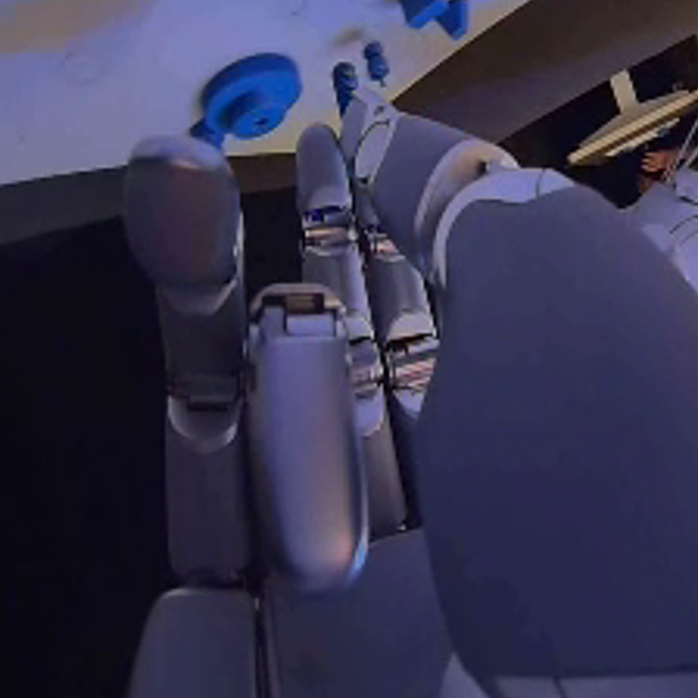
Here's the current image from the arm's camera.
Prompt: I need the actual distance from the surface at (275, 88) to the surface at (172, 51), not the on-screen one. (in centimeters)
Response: 6.7 centimeters

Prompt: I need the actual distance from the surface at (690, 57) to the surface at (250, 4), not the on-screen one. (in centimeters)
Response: 155.6 centimeters

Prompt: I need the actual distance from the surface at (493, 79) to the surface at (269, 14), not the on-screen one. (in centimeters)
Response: 28.1 centimeters

